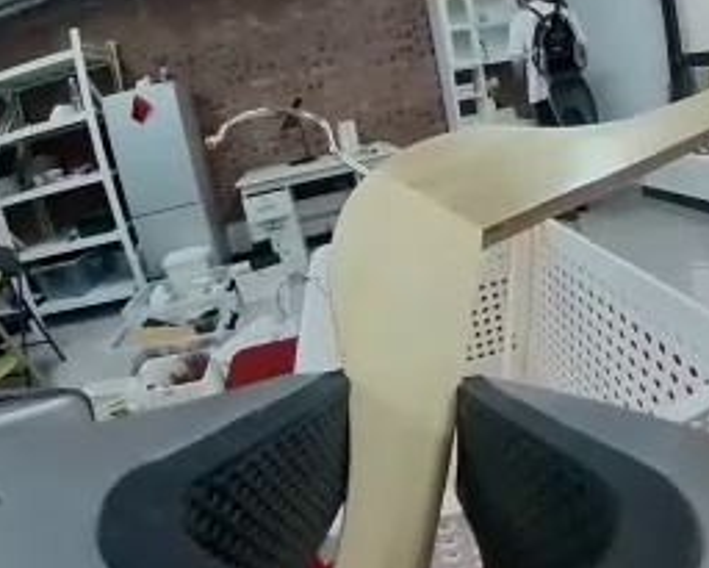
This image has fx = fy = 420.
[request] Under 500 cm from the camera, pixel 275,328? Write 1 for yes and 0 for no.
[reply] 1
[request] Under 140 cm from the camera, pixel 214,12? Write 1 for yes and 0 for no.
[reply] 0
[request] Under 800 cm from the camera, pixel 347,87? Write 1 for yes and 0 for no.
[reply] 1
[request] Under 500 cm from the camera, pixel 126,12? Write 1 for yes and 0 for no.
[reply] 1
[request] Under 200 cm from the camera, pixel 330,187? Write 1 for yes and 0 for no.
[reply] 0
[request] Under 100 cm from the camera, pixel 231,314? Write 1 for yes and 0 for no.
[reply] 0
